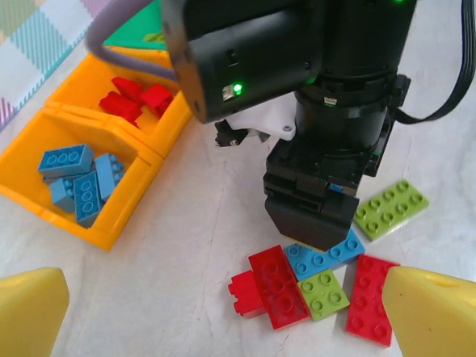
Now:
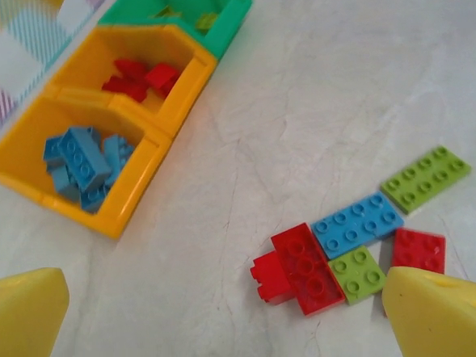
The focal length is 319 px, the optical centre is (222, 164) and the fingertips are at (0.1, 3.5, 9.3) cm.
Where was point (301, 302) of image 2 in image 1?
[272, 317]
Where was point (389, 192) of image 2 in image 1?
[356, 220]
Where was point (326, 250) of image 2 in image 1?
[295, 272]
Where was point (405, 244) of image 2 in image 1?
[365, 269]
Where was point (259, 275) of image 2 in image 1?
[236, 291]
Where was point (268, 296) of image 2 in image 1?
[243, 310]
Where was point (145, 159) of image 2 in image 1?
[138, 177]
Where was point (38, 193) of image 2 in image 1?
[37, 206]
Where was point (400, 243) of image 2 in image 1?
[361, 268]
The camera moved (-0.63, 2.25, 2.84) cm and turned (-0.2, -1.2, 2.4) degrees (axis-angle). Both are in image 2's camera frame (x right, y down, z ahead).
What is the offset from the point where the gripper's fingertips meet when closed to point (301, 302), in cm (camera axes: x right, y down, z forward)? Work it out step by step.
Match in image 1: (272, 317)
Lens distortion: small
Without the rotation = (272, 317) rotated by (0.2, 1.2, -2.4) degrees = (285, 314)
Disparity in x = 285 - 301 = -16 px
Pixels from centre = 285 - 222 = 63 px
Depth = (focal length * move right - pixels from centre * move ahead) / disparity = (319 * (-0.63) - 63 * 2.84) / (-16) = (-200.97 - 178.92) / (-16) = -379.89 / (-16) = 23.7 cm
Right of the camera = (x - centre x) * depth / focal length = (301 - 222) * 23.7 / 319 = 5.9 cm
Down from the camera = (y - centre y) * depth / focal length = (302 - 164) * 23.7 / 319 = 10.3 cm
Offset = (right, down, depth) - fingertips = (5.9, 10.3, 23.7) - (0.1, 3.5, 9.3) = (5.8, 6.8, 14.4) cm
Between the fingers? no
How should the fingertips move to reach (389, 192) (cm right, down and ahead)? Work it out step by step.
Match in image 1: (356, 220)
Lens distortion: small
Without the rotation = (356, 220) rotated by (0.2, 1.2, -2.4) degrees = (366, 214)
Disparity in x = 366 - 389 = -23 px
Pixels from centre = 366 - 222 = 144 px
Depth = (focal length * move right - pixels from centre * move ahead) / disparity = (319 * (-0.63) - 144 * 2.84) / (-23) = (-200.97 - 408.96) / (-23) = -609.93 / (-23) = 26.5 cm
Right of the camera = (x - centre x) * depth / focal length = (389 - 222) * 26.5 / 319 = 13.9 cm
Down from the camera = (y - centre y) * depth / focal length = (192 - 164) * 26.5 / 319 = 2.3 cm
Offset = (right, down, depth) - fingertips = (13.9, 2.3, 26.5) - (0.1, 3.5, 9.3) = (13.8, -1.2, 17.2) cm
Between the fingers? no
